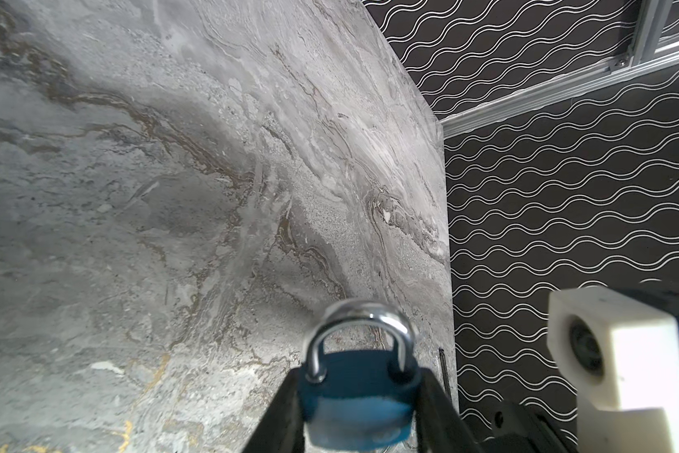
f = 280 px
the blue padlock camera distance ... 8 cm
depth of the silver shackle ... 7 cm
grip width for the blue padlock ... 4 cm
